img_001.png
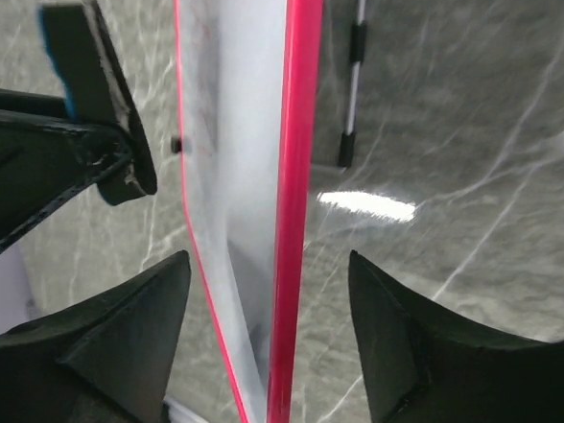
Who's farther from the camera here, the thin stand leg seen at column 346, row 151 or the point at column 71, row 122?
thin stand leg seen at column 346, row 151

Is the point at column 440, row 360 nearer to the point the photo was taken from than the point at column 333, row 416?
Yep.

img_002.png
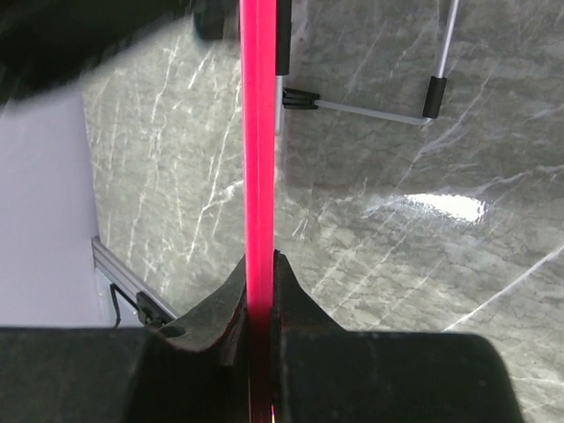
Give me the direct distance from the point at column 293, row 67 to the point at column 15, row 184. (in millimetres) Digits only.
576

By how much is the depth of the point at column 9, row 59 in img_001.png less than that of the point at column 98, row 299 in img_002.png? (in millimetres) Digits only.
372

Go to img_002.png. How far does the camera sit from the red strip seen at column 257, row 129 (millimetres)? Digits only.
80

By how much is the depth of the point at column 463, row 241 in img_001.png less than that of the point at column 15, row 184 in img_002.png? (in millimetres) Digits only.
384

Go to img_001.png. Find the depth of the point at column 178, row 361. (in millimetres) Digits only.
511

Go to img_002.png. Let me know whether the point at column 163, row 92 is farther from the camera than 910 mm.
Nope.

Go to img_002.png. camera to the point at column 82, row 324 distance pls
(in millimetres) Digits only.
867

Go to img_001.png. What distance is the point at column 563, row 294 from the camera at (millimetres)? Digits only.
243

